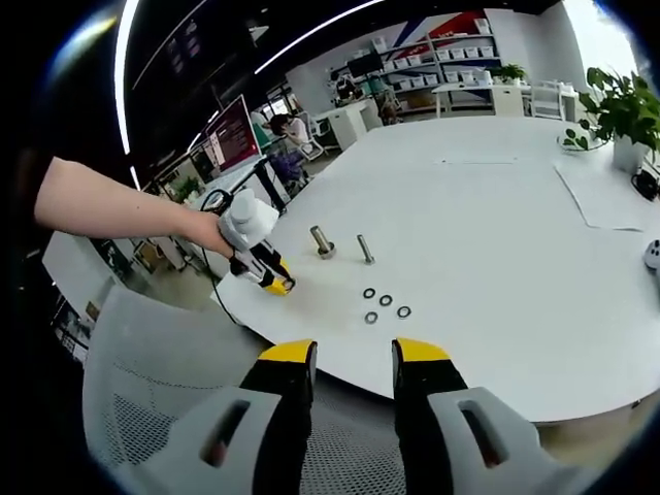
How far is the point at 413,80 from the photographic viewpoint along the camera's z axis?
3.510 m

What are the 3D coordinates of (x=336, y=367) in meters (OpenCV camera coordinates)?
(-0.008, 0.162, 0.247)

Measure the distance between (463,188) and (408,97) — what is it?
478.6cm

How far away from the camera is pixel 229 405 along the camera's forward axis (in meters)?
0.050

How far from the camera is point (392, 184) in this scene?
21.62 inches

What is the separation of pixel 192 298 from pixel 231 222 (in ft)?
6.960

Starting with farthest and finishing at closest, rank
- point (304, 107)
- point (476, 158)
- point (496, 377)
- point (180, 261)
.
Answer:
point (304, 107) → point (180, 261) → point (476, 158) → point (496, 377)

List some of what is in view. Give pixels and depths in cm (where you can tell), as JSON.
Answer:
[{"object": "potted plant", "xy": [624, 112]}, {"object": "table", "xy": [495, 227], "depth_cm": 30.7}]

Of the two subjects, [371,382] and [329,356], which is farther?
[329,356]

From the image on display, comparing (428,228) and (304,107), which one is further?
(304,107)

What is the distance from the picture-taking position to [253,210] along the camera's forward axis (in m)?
0.263

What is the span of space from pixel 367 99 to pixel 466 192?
4424 millimetres

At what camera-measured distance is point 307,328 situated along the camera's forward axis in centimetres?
31.2

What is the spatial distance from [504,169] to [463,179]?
131mm

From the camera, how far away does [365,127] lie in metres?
3.903

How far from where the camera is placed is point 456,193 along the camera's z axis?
41.7 centimetres

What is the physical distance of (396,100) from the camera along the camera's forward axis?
3.808m

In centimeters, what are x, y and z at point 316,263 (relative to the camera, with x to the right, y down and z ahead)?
(-5.2, 4.0, 42.2)
